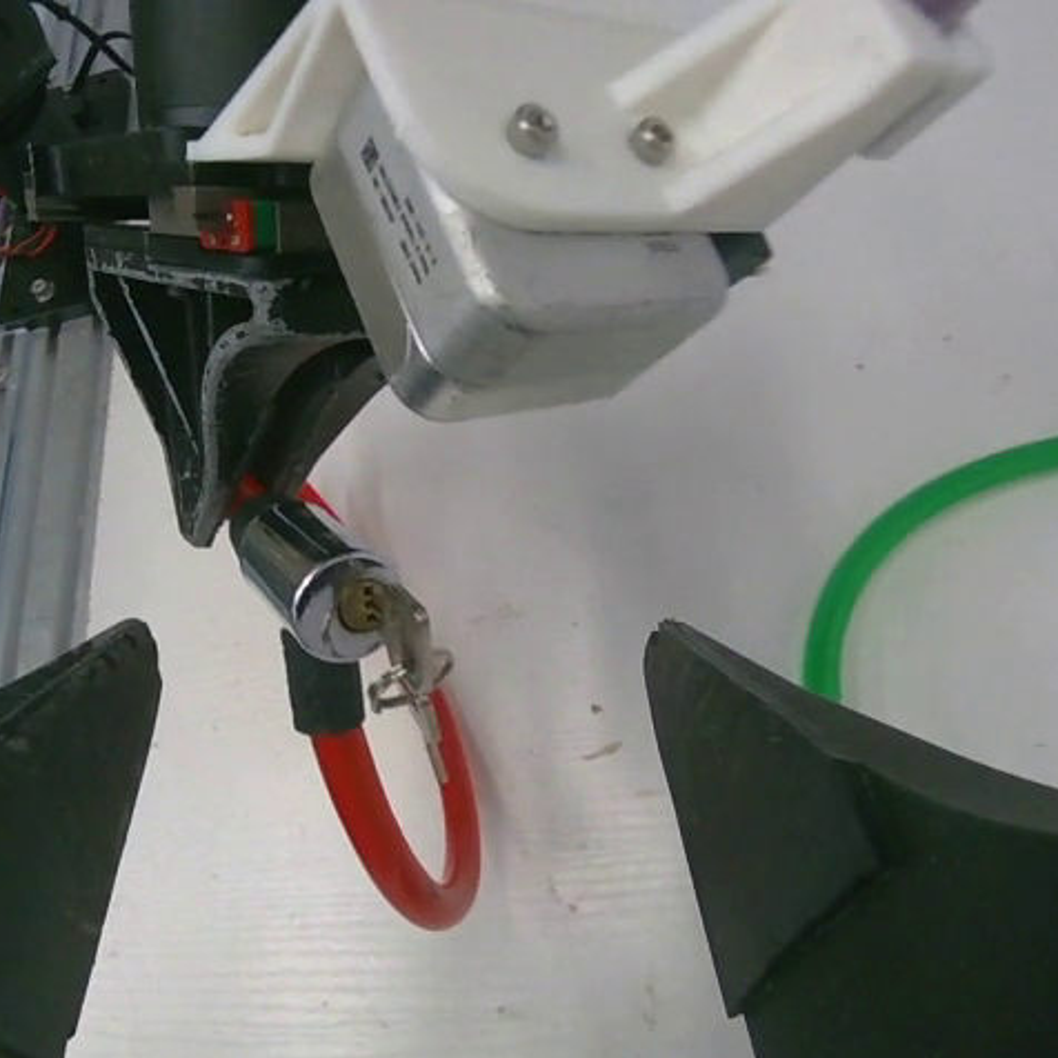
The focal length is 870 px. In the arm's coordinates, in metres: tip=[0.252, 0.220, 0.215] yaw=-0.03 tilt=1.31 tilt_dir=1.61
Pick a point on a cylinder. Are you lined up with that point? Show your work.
Cylinder: pixel (194, 45)
Spot straight below the gripper: (434, 673)
Gap right in the image ≈ -0.024 m
Gap up in the image ≈ 0.096 m
Image right, in the arm's axes = (cos(yaw), sin(yaw)) = (cos(-0.03), sin(-0.03)) = (1.000, -0.030)
Image up, in the arm's axes = (-sin(yaw), cos(yaw)) = (0.030, 1.000)
Move = gap right · image right + gap up · image up = -0.024 · (1.000, -0.030) + 0.096 · (0.030, 1.000) = (-0.021, 0.097) m
Goal = tip + move = (0.252, 0.220) + (-0.021, 0.097) = (0.231, 0.317) m
Length of the move = √((-0.021)² + 0.097²) = 0.099 m
Lined up (within 0.02 m)? 0.099 ≥ 0.02, so no
